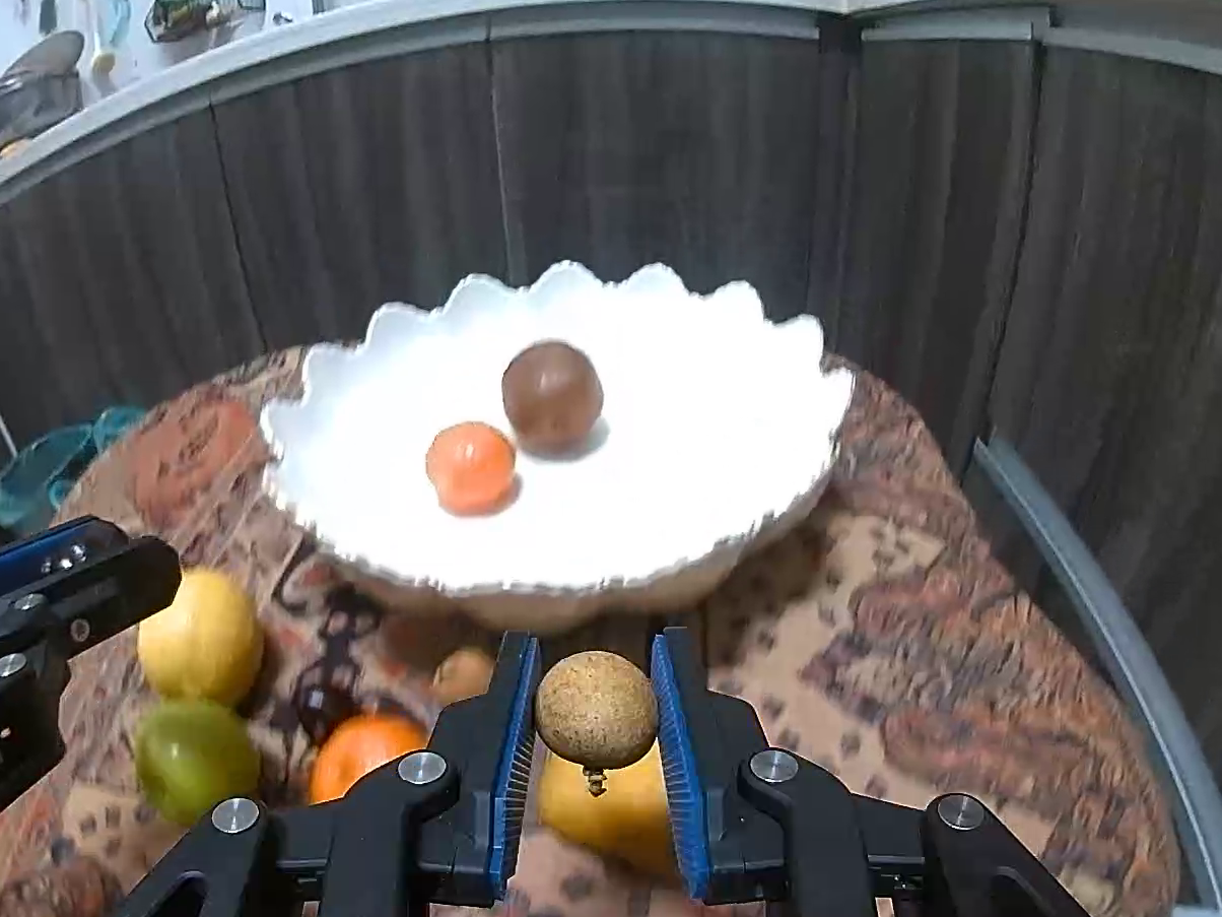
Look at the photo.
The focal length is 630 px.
**Question:** Were the wrist camera rolled upside down about its lens axis, would the green apple near (194, 761) show up to the right or left of the small orange tangerine near (470, 466)?
**Answer:** Right

**Question:** In a pixel editor, which arrow, left or right, would you hold to drag a marker placed on the yellow lemon near (200, 635) over to the brown round fruit near (551, 400)?
**Answer:** Right

**Question:** If the green apple near (194, 761) were pulled directly toward the small orange tangerine near (470, 466), would it move to the right or left in the image?
**Answer:** Right

**Question:** Would it be wrong to say the part of the white scalloped-rim bowl near (341, 394) is in the right half of the picture?
**Answer:** Yes

